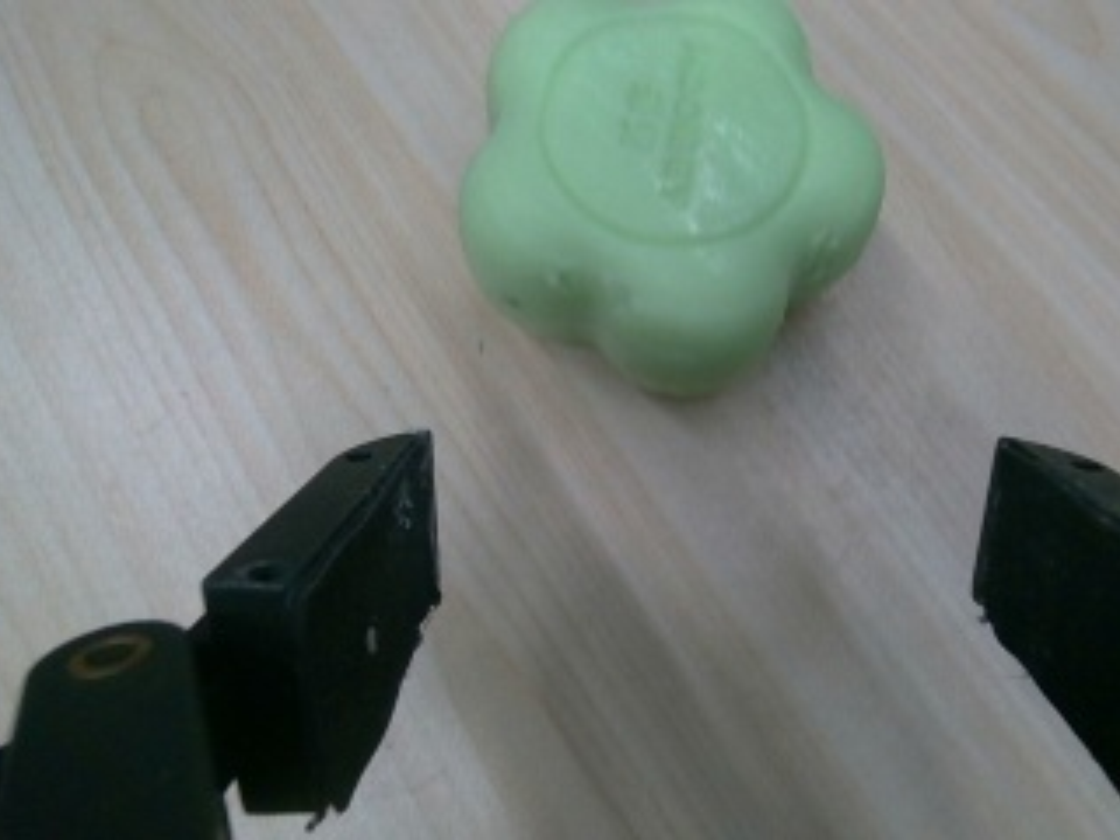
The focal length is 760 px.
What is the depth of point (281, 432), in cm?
13.1
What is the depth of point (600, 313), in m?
0.108
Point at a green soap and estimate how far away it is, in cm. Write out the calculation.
Pixel: (677, 176)
Edges: (463, 197), (880, 197)
Size in pixels = 880 - 463 = 417 px
Actual size ~ 6.0 cm
Distance from the camera = focal length * actual size / size in pixels = 760 * 6.0 / 417 = 10.9 cm
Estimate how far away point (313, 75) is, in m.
0.146
